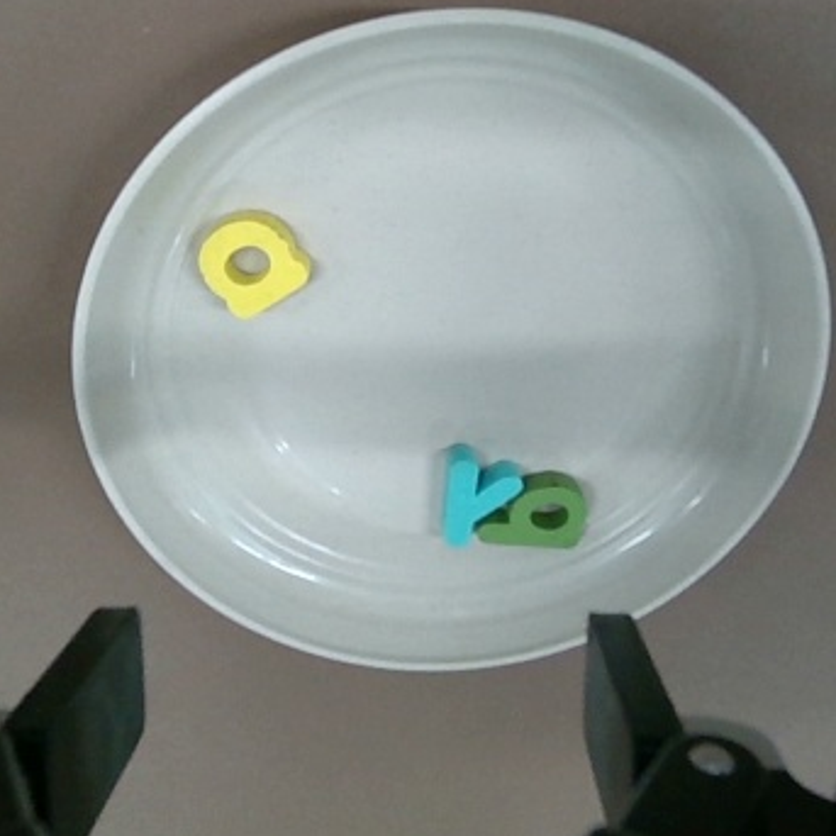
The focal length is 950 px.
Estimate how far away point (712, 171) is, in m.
0.238
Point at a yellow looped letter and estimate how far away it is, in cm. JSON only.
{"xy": [257, 264], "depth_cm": 25.0}
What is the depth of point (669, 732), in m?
0.117
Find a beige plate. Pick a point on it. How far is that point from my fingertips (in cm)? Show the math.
Where the fingertips would meet: pixel (370, 649), depth ~ 16.4 cm
Beige plate: pixel (478, 181), depth ~ 24.6 cm
Ahead = object depth - fingertip depth = 24.6 - 16.4 = 8.2 cm
Right of the fingertips ~ 2.3 cm
Down from the fingertips ~ -9.2 cm
Straight-line distance = sqrt(ahead**2 + right**2 + down**2) = sqrt(8.2**2 + 2.3**2 + (-9.2)**2) = 12.5 cm
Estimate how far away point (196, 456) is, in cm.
27.1
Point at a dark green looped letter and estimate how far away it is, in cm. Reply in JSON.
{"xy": [539, 513], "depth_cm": 29.3}
